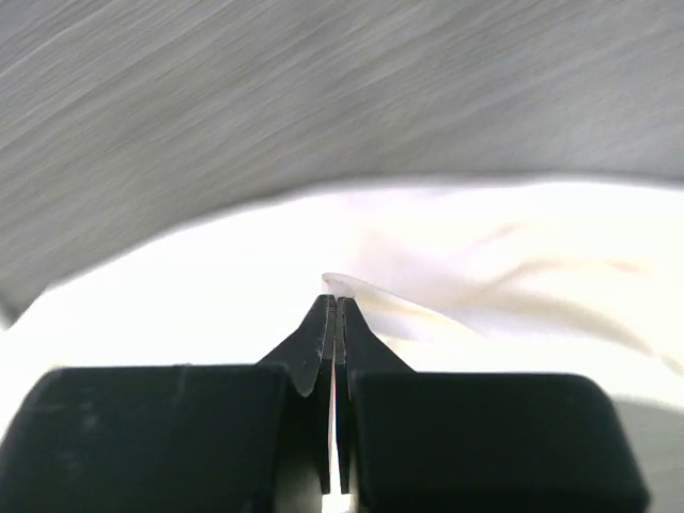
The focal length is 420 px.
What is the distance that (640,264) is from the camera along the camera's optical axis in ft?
0.653

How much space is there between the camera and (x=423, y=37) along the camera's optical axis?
18.8cm

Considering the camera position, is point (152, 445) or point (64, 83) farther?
point (64, 83)

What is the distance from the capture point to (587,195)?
19.4 cm

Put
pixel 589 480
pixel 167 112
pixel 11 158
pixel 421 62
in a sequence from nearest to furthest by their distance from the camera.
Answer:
pixel 589 480, pixel 421 62, pixel 167 112, pixel 11 158

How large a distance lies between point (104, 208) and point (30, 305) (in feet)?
0.319

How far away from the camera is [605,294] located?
0.206m

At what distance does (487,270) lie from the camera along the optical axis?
213mm

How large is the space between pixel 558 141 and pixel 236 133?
0.156 meters

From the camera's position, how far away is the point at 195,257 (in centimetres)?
24.2

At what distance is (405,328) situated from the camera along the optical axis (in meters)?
0.229

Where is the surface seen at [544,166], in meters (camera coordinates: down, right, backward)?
(-0.042, 0.094, -0.195)

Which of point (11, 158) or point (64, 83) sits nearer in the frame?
point (64, 83)

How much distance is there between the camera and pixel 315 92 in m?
0.203

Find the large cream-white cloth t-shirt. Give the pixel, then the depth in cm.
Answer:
[191, 321], 25.6 cm

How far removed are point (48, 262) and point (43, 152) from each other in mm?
70

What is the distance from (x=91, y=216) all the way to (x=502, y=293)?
23.8cm

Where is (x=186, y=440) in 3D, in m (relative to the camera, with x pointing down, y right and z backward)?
(0.014, -0.012, -0.031)
